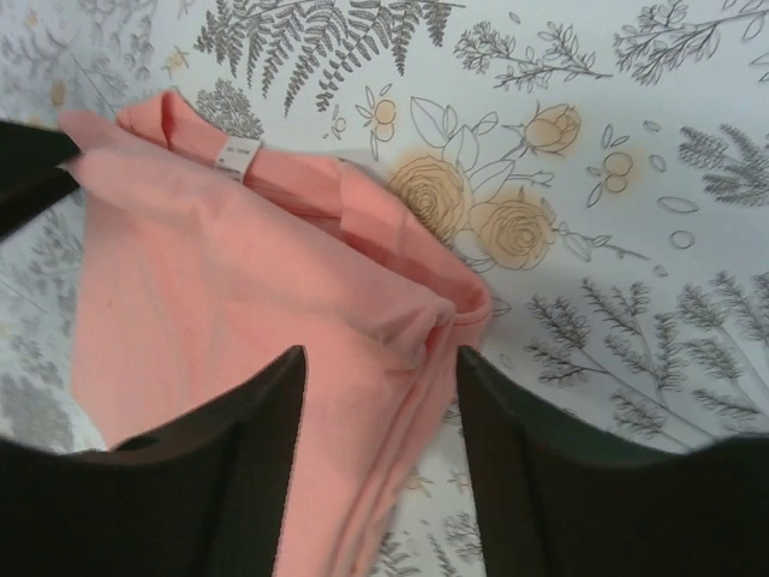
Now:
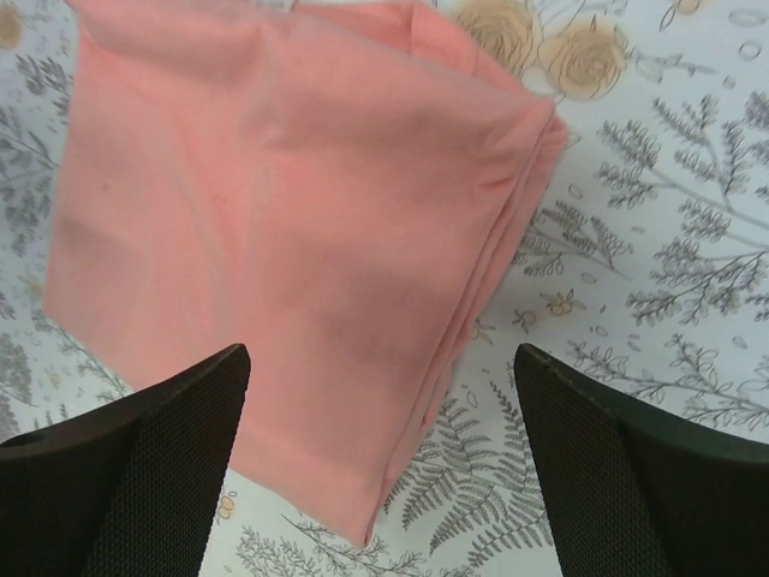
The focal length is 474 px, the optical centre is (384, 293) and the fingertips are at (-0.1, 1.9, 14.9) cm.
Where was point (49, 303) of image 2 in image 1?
[75, 390]
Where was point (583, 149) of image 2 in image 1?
[513, 320]
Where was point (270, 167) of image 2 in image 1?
[219, 315]
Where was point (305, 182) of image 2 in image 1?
[244, 335]
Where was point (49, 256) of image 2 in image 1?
[75, 351]
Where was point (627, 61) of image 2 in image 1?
[555, 236]
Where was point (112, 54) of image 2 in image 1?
[104, 201]
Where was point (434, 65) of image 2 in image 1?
[340, 252]
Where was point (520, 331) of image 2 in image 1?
[456, 491]
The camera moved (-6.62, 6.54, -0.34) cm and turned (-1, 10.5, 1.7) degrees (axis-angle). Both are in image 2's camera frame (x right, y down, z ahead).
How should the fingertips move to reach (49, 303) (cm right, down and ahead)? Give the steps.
Match in image 1: (75, 390)
Lens distortion: small
Corrected for the turn = (75, 390) rotated by (1, -10.5, -1.7) degrees = (-62, 408)
Parallax in x = -62 - 49 = -111 px
Pixels from centre = -62 - 384 = -446 px
Depth = (focal length * move right - pixels from centre * move ahead) / parallax = (474 * (-6.62) - (-446) * (-0.34)) / (-111) = (-3137.88 - 151.64) / (-111) = -3289.52 / (-111) = 29.6 cm
Right of the camera: about -21.2 cm
Down from the camera: about 0.6 cm
Offset = (right, down, depth) - fingertips = (-21.2, 0.6, 29.6) - (-0.1, 1.9, 14.9) = (-21.1, -1.3, 14.7) cm
Between the fingers? no
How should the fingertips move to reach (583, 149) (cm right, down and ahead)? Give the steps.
Match in image 1: (513, 320)
Lens distortion: small
Corrected for the turn = (513, 320) rotated by (1, -10.5, -1.7) degrees = (424, 309)
Parallax in y = 309 - 149 = 160 px
Pixels from centre = 309 - 293 = 16 px
Depth = (focal length * move down - pixels from centre * move ahead) / parallax = (474 * 6.54 - 16 * (-0.34)) / 160 = (3099.96 - (-5.44)) / 160 = 3105.4 / 160 = 19.4 cm
Right of the camera = (x - centre x) * depth / focal length = (583 - 384) * 19.4 / 474 = 8.1 cm
Down from the camera = (y - centre y) * depth / focal length = (149 - 293) * 19.4 / 474 = -5.9 cm
Offset = (right, down, depth) - fingertips = (8.1, -5.9, 19.4) - (-0.1, 1.9, 14.9) = (8.2, -7.8, 4.5) cm
Between the fingers? no
